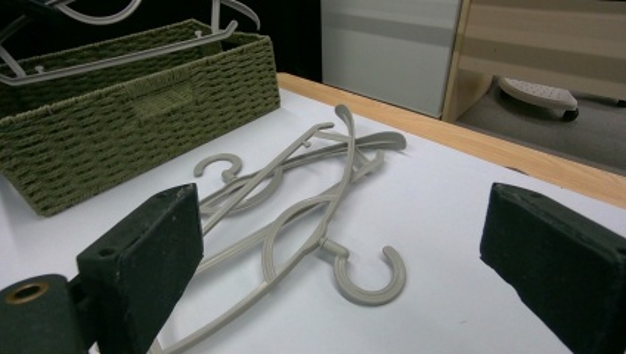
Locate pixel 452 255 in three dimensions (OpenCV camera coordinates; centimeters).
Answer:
(13.1, 7.4, 29.9)

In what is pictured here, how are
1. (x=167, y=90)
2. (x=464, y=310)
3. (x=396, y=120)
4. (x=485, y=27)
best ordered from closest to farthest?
(x=464, y=310) → (x=167, y=90) → (x=396, y=120) → (x=485, y=27)

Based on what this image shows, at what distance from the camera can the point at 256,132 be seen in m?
0.509

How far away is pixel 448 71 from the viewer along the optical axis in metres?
1.416

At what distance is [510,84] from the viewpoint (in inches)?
66.34

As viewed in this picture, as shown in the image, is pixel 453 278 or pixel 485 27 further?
pixel 485 27

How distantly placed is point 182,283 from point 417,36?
1.554m

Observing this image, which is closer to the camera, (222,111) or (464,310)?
(464,310)

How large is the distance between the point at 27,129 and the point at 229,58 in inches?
10.09

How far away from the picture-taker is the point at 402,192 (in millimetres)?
372

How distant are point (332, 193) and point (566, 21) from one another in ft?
4.046

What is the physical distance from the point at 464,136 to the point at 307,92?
0.306 metres

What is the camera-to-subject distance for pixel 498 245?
88 mm

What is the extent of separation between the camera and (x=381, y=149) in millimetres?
443

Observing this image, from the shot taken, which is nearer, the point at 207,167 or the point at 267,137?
the point at 207,167

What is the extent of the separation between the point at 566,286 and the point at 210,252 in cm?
30.4

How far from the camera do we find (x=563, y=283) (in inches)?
2.73

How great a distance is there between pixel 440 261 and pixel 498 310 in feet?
0.190

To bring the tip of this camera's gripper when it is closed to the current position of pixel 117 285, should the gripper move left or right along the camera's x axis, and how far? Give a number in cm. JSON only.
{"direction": "left", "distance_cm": 4.5}

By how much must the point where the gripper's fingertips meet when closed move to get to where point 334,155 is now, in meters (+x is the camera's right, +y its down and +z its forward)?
(0.021, -0.035, 0.327)

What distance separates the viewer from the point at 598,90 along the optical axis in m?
1.121

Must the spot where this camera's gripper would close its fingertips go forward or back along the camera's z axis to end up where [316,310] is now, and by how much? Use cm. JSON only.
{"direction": "forward", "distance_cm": 15.5}

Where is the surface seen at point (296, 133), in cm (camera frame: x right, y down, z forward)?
(-2.5, -6.7, 49.6)

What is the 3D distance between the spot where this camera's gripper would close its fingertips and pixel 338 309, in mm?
186

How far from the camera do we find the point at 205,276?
11.84 inches

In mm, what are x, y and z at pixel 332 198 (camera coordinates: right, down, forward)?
(22, 24, 351)

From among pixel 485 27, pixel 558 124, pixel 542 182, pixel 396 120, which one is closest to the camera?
pixel 542 182
